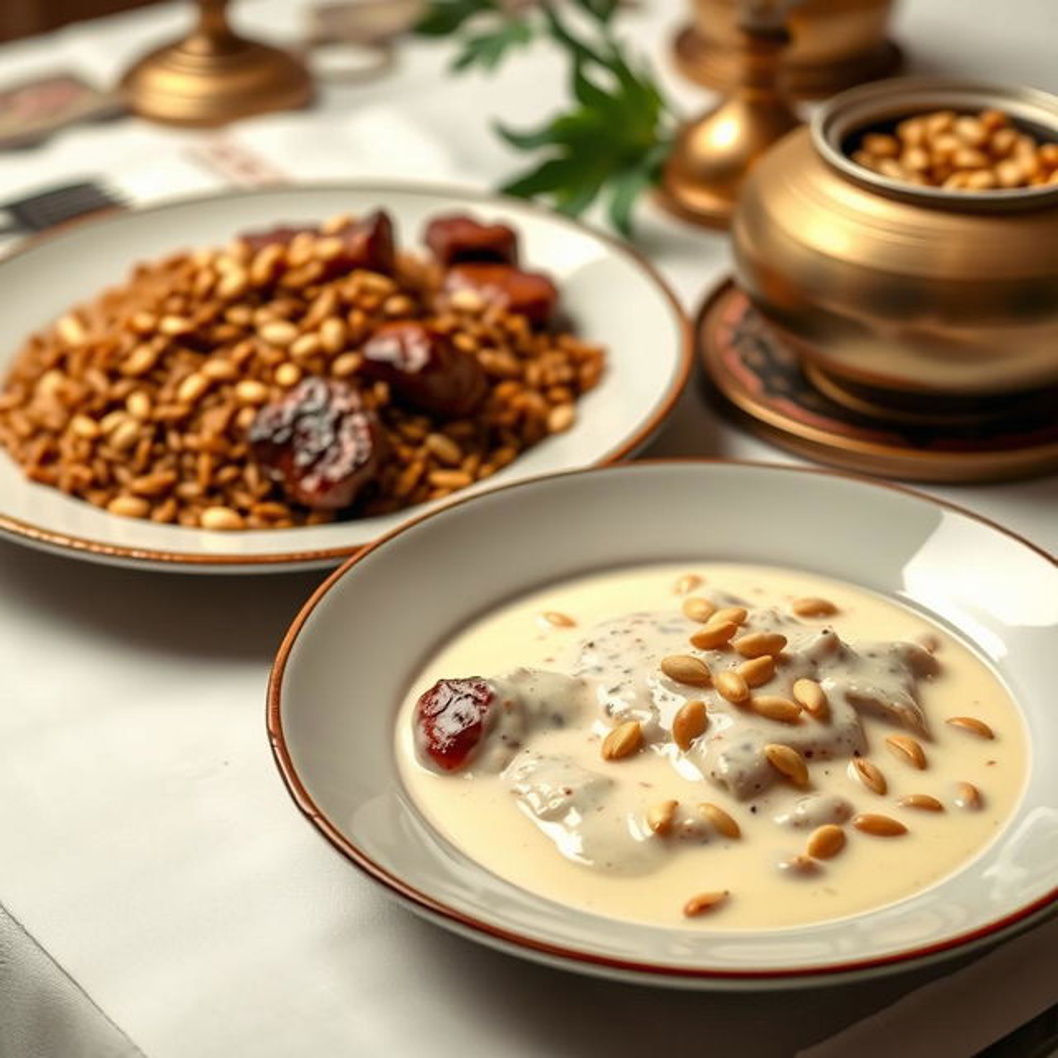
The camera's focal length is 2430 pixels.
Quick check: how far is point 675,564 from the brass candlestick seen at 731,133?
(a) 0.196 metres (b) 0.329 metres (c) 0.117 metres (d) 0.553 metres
b
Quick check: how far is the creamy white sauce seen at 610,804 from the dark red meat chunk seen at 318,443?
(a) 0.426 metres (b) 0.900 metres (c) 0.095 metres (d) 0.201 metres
d
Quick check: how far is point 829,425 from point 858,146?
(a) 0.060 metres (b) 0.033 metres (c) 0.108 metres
c
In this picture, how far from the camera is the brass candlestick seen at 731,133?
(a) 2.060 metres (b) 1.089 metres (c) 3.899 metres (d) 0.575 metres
b
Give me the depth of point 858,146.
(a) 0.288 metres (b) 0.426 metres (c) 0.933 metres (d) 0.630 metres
c
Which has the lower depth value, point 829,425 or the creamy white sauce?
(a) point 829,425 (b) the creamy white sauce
b
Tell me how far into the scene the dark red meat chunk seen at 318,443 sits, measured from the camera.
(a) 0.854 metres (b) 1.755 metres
a
